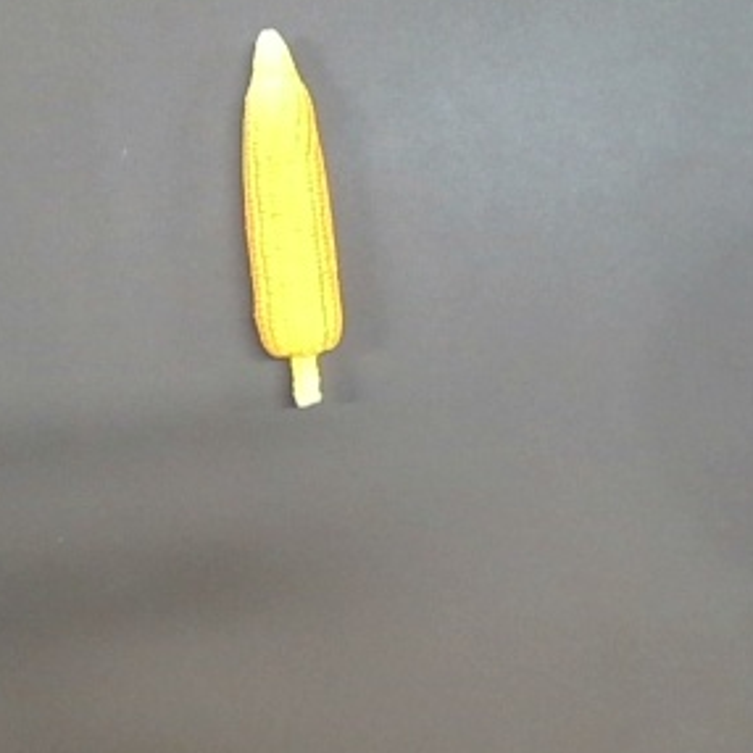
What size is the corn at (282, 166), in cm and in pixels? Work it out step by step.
True size ≈ 21.1 cm
Edges: (269, 30), (307, 404)
Size in pixels = √((307 − 269)² + (404 − 30)²) = 376 px
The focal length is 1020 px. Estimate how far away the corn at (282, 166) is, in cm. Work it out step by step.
Depth = focal length × true size ÷ size in pixels = 1020 × 21.1 ÷ 376 = 57.2 cm
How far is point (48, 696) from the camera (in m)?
0.656
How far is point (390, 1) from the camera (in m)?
0.580
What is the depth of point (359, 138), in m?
0.594
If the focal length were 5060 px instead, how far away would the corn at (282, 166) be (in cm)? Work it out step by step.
Depth = focal length × true size ÷ size in pixels = 5060 × 21.1 ÷ 376 = 284.0 cm
